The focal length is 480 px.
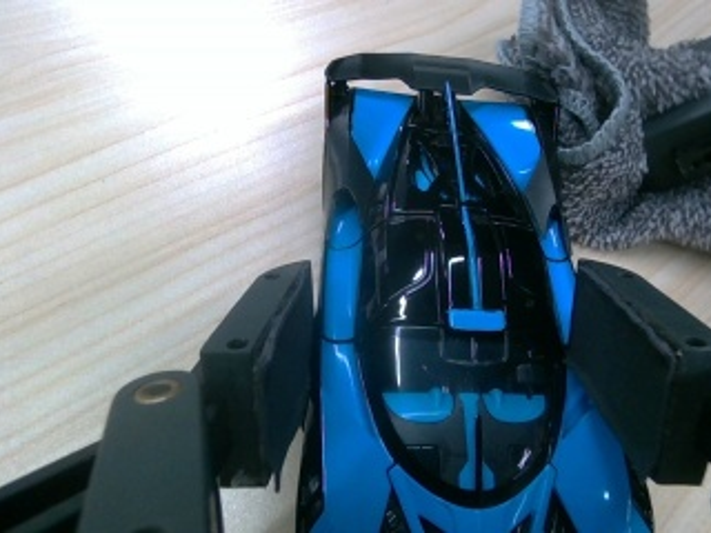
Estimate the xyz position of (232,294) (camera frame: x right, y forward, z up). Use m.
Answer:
(-0.033, 0.135, -0.008)

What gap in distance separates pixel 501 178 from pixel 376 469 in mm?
68

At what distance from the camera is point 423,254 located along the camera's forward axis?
96 millimetres

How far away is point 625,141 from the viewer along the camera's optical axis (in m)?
0.134

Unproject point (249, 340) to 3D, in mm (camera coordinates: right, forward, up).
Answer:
(-15, 71, -11)

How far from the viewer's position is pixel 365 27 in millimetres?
205

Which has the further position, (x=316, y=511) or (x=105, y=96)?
(x=105, y=96)

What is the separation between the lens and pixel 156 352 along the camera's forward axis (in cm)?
12.6

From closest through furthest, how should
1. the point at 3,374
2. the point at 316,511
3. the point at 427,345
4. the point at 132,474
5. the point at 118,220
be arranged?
the point at 132,474 → the point at 316,511 → the point at 427,345 → the point at 3,374 → the point at 118,220

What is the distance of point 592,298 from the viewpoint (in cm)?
8.2

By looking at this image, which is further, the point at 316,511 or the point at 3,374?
the point at 3,374

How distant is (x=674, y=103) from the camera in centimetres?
13.4

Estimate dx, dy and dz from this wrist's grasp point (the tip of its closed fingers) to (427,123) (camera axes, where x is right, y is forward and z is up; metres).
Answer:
(-0.002, 0.005, 0.043)

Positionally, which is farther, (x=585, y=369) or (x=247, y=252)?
(x=247, y=252)

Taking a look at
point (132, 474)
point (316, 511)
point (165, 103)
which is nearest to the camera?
point (132, 474)

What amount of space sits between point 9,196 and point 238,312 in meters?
0.112

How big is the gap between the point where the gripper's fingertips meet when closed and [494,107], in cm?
5.5

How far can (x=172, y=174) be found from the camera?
15.7 cm

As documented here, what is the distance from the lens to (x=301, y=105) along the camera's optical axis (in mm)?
177

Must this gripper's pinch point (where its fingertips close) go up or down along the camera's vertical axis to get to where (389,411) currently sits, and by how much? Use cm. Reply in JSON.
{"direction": "down", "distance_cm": 2.1}

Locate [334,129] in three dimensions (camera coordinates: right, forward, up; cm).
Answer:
(-0.5, 11.9, 3.3)

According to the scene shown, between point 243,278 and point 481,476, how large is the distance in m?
0.082

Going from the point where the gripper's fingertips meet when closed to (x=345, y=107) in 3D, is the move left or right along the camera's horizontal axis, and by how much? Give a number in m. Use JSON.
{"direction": "left", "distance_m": 0.022}

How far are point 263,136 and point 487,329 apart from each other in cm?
10.6

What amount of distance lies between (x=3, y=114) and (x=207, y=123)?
64mm

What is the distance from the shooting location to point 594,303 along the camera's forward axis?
0.081 m

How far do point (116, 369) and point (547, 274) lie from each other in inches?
4.10
